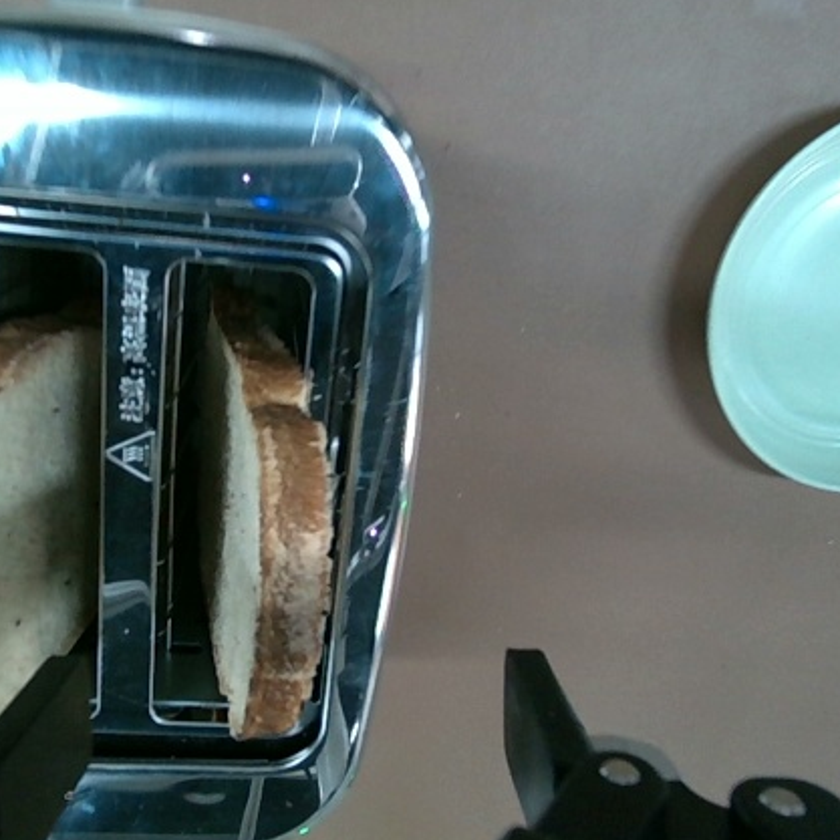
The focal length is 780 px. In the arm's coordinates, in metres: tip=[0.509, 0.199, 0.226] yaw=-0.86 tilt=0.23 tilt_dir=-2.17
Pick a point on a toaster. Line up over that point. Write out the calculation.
Toaster: pixel (115, 162)
Where the gripper would land: (299, 634)
Gap right in the picture: about -0.039 m
Gap up in the picture: about 0.103 m
Picture right, in the arm's axes = (cos(yaw), sin(yaw)) = (cos(-0.86), sin(-0.86)) = (0.652, -0.758)
Picture up, in the arm's axes = (-sin(yaw), cos(yaw)) = (0.758, 0.652)
Move = gap right * picture right + gap up * picture up = -0.039 * (0.652, -0.758) + 0.103 * (0.758, 0.652) = (0.053, 0.097) m
Goal = tip + move = (0.509, 0.199) + (0.053, 0.097) = (0.562, 0.296) m
Length of the move = sqrt(0.053^2 + 0.097^2) = 0.111 m
Lined up already (within 0.02 m)? 0.111 >= 0.02, so no
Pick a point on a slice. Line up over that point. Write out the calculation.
Slice: pixel (268, 488)
Where the gripper would land: (299, 634)
Gap right in the picture: about -0.005 m
Gap up in the picture: about 0.034 m
Picture right, in the arm's axes = (cos(yaw), sin(yaw)) = (cos(-0.86), sin(-0.86)) = (0.652, -0.758)
Picture up, in the arm's axes = (-sin(yaw), cos(yaw)) = (0.758, 0.652)
Move = gap right * picture right + gap up * picture up = -0.005 * (0.652, -0.758) + 0.034 * (0.758, 0.652) = (0.023, 0.026) m
Goal = tip + move = (0.509, 0.199) + (0.023, 0.026) = (0.532, 0.225) m
Length of the move = sqrt(0.023^2 + 0.026^2) = 0.035 m
Lined up already (within 0.02 m)? 0.035 >= 0.02, so no
